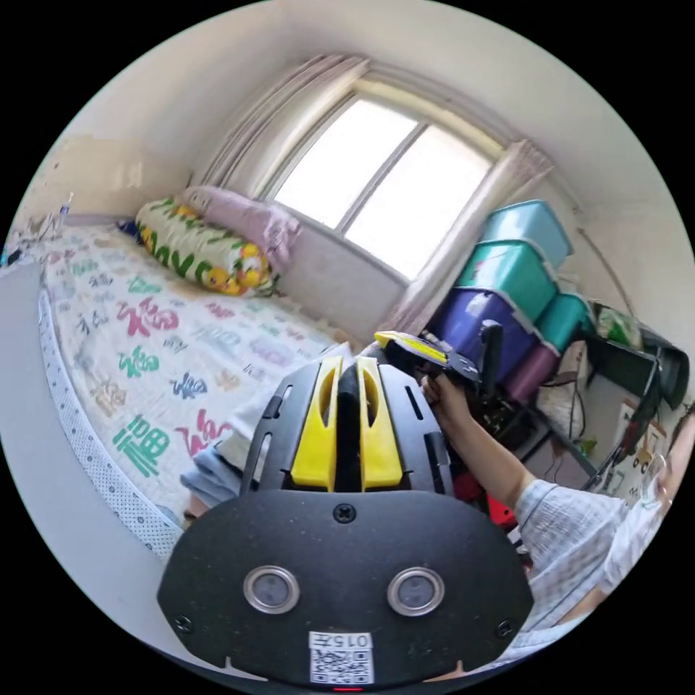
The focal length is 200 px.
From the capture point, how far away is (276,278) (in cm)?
126.7

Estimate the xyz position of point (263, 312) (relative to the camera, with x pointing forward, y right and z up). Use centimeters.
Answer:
(96.4, -43.7, 20.8)

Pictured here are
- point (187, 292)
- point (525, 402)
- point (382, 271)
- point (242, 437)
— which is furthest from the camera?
point (382, 271)

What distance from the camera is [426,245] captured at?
1365 mm

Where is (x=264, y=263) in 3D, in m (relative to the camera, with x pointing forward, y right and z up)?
(1.044, -0.488, 0.516)

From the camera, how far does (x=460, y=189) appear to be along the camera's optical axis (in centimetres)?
117.0

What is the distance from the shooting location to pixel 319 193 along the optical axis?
4.421 ft

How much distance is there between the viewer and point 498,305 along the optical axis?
73.3cm

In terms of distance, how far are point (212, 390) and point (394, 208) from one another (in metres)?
1.662

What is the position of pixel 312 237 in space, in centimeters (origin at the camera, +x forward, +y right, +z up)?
(125.6, -25.5, 79.8)

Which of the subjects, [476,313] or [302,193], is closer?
[476,313]

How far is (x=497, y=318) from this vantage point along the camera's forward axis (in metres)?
0.745

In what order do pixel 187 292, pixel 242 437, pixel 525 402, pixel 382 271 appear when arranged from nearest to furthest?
pixel 242 437 → pixel 187 292 → pixel 525 402 → pixel 382 271

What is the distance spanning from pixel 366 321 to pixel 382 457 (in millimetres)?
1384

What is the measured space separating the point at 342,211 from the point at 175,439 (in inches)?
67.70

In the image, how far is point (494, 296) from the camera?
2.418ft

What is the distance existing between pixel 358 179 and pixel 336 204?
0.945 ft

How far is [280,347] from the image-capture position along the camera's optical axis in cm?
78.3

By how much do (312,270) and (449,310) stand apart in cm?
93.9

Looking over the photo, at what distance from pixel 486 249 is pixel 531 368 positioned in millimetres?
702

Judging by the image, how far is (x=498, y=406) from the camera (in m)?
0.845

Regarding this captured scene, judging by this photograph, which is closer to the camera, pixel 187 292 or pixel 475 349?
pixel 187 292

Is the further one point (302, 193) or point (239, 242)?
point (302, 193)
